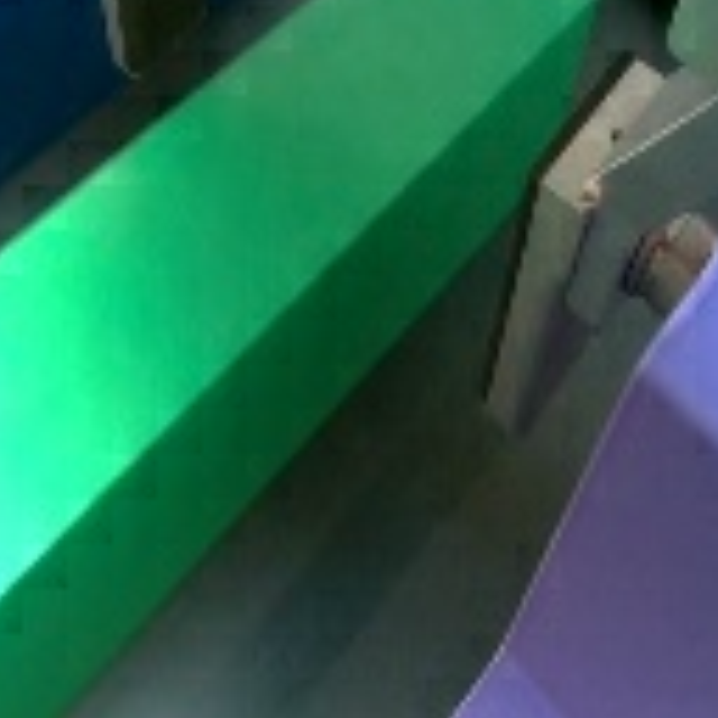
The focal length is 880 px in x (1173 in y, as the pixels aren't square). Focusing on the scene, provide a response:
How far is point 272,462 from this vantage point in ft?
0.522

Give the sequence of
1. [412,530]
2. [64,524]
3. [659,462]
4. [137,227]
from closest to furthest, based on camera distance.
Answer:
[659,462] < [64,524] < [137,227] < [412,530]

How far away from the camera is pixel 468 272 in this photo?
19.2 cm

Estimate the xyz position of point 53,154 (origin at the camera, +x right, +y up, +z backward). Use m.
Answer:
(-0.070, 0.035, -0.194)

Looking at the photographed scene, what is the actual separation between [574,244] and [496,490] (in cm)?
6.3

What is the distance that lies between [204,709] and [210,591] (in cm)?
1.6

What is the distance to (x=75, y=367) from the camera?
0.126 m

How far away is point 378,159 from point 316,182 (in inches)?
0.46

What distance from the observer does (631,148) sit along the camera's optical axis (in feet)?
0.346

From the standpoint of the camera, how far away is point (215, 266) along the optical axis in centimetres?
13.7

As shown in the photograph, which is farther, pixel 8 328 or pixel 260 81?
pixel 260 81

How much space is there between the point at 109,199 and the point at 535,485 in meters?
0.088

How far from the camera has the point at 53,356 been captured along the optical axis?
12.6cm

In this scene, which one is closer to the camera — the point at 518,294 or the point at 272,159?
the point at 518,294

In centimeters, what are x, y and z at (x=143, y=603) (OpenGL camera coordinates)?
(-3.6, -3.1, -14.4)

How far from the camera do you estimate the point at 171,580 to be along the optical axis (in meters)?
0.148

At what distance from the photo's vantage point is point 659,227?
10.7 cm

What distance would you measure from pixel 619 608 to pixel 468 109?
0.105 meters

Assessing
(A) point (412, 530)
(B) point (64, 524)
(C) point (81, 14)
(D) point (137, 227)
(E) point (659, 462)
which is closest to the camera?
(E) point (659, 462)

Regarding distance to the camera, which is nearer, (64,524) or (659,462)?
(659,462)

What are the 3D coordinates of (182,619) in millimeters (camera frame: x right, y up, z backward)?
(-31, -34, -149)

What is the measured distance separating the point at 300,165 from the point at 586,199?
0.055 metres

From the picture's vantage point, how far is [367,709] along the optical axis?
14.5cm
